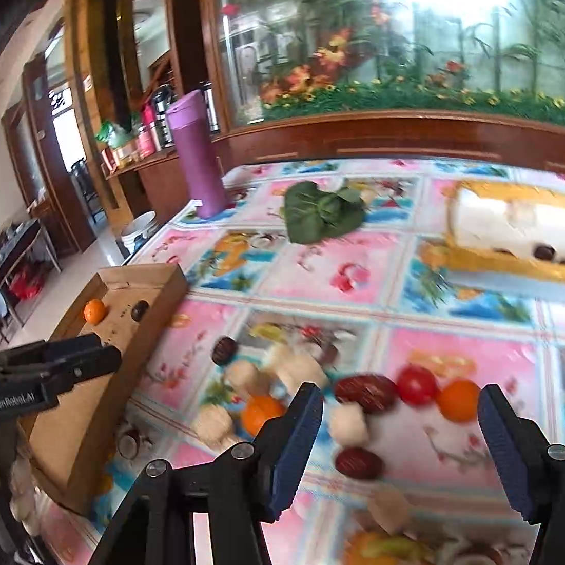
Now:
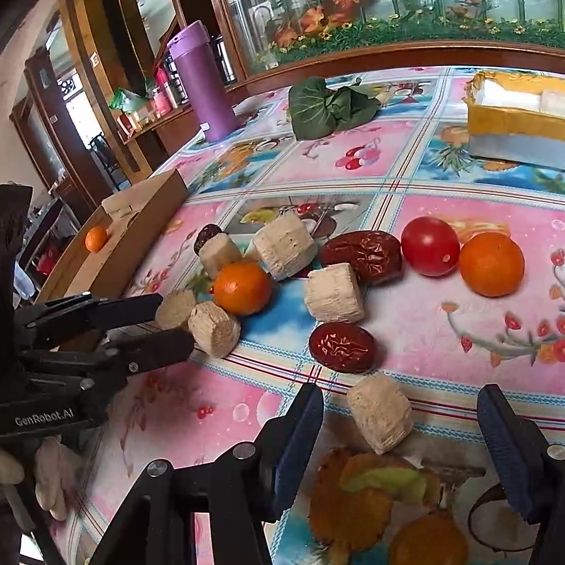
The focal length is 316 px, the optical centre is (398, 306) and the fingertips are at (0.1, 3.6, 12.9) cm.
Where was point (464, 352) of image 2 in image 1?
[440, 463]
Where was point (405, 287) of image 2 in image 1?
[397, 415]
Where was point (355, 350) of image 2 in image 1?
[367, 465]
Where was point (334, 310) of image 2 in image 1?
[352, 441]
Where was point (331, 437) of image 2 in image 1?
[353, 522]
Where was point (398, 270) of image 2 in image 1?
[392, 403]
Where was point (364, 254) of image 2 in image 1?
[369, 396]
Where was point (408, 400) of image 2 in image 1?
[405, 499]
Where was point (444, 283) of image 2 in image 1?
[425, 411]
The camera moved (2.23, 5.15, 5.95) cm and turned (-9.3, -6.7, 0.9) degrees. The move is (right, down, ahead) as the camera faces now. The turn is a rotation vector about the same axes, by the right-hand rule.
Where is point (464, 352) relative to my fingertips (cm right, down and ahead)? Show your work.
In image 1: (440, 463)
Lens distortion: too large to triangulate
Depth ≈ 13.9 cm
Right of the camera = (x − centre x) × depth ÷ focal length = (464 − 398) × 13.9 ÷ 316 = 2.9 cm
Down from the camera = (y − centre y) × depth ÷ focal length = (352 − 306) × 13.9 ÷ 316 = 2.0 cm
Offset = (right, down, depth) − fingertips = (2.9, 2.0, 13.9) − (0.1, 3.6, 12.9) = (2.8, -1.6, 1.0) cm
Would the fingertips close on that exact spot? maybe
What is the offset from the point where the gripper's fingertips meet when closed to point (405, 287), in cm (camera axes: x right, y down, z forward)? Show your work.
In image 1: (397, 415)
Lens distortion: too large to triangulate
Depth ≈ 16.4 cm
Right of the camera = (x − centre x) × depth ÷ focal length = (405 − 398) × 16.4 ÷ 316 = 0.4 cm
Down from the camera = (y − centre y) × depth ÷ focal length = (287 − 306) × 16.4 ÷ 316 = -1.0 cm
Offset = (right, down, depth) − fingertips = (0.4, -1.0, 16.4) − (0.1, 3.6, 12.9) = (0.3, -4.6, 3.5) cm
Would the fingertips close on that exact spot? no
